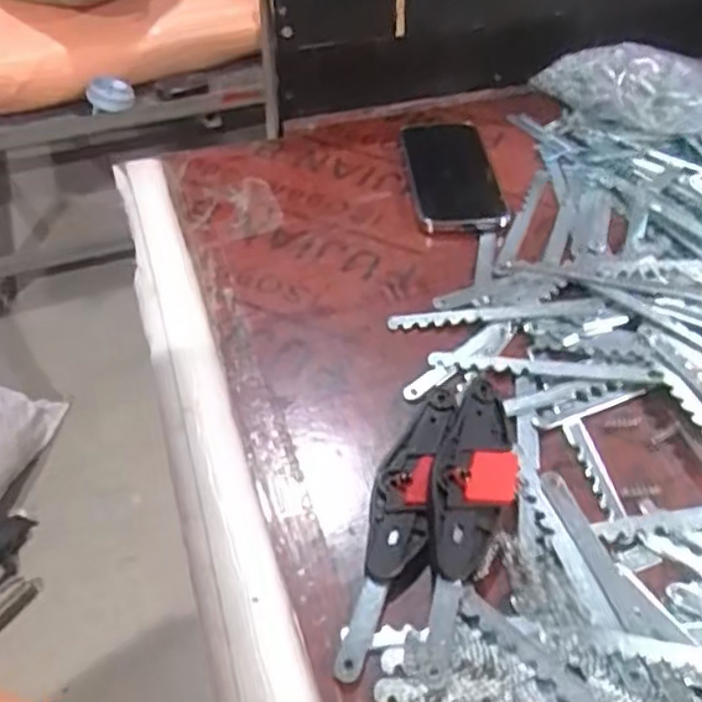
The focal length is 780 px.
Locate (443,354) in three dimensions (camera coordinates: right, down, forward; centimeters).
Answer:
(6.1, 0.2, 50.7)

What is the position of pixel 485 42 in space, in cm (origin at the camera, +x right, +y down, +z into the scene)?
(12.6, -28.7, 70.9)

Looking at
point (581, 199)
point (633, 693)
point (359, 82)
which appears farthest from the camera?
point (359, 82)

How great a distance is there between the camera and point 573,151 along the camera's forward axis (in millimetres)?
663

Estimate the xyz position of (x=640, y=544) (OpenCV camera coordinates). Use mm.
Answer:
(154, 103, 416)

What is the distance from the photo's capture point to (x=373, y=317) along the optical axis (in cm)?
54.0

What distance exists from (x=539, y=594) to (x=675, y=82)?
1.564 ft

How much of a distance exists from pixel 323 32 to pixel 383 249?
0.734 feet

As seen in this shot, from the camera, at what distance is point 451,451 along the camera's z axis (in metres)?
0.436

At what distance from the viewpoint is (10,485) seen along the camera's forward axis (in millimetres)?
1274

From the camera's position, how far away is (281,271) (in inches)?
22.65

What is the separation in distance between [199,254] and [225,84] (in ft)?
3.240

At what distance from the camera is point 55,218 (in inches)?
68.25

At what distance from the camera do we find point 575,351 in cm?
50.8

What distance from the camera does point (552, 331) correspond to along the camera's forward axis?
52.0 cm

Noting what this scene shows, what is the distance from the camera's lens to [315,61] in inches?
27.23

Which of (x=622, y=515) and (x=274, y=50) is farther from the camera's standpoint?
(x=274, y=50)

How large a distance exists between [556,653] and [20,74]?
1385 mm

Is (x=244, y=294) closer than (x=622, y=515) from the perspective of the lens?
No

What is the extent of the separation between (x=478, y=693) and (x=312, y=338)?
0.249 metres

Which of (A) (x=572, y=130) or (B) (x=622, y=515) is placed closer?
(B) (x=622, y=515)

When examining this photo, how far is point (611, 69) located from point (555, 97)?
0.054 m

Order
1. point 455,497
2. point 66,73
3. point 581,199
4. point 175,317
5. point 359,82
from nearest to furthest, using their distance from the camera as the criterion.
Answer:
point 455,497
point 175,317
point 581,199
point 359,82
point 66,73
